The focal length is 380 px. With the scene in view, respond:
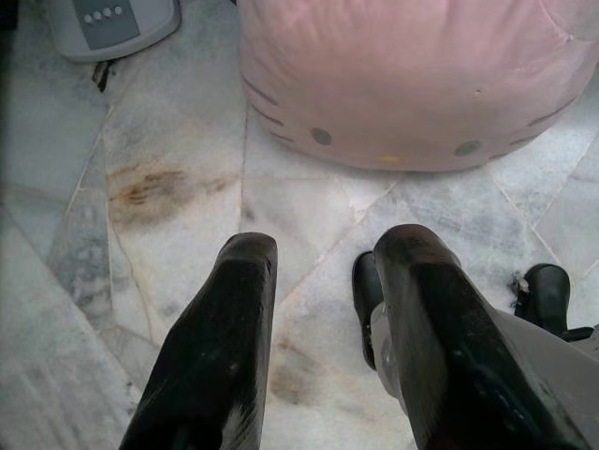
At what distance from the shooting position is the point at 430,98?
1.269 ft

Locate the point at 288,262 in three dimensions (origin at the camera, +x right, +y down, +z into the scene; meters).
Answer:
(-0.020, 0.064, 0.626)

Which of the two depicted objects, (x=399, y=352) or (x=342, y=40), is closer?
(x=399, y=352)

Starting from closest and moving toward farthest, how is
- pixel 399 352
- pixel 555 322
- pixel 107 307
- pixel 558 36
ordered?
pixel 399 352 → pixel 558 36 → pixel 555 322 → pixel 107 307

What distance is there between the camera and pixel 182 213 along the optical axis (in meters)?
0.652

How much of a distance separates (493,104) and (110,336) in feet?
2.212

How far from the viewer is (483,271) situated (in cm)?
59.6

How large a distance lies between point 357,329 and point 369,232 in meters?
0.156

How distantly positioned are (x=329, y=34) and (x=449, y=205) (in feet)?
1.167

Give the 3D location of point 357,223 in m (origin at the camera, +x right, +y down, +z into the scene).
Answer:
(0.090, 0.001, 0.617)

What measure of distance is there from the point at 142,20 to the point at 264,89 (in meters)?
0.328

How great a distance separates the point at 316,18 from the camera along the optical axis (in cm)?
35.1

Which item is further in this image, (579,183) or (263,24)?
(579,183)

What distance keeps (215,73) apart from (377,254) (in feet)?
2.067

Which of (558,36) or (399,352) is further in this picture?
(558,36)

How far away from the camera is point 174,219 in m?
0.653

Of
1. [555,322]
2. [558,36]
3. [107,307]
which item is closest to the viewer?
[558,36]

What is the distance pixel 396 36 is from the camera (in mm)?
345

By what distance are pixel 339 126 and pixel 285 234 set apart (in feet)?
0.745

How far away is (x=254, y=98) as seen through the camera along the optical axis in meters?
0.516

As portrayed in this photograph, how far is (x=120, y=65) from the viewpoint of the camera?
0.680 metres

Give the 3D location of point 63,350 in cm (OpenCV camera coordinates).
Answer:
(-42.3, 22.6, 67.5)

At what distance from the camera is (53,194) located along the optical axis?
0.689 meters
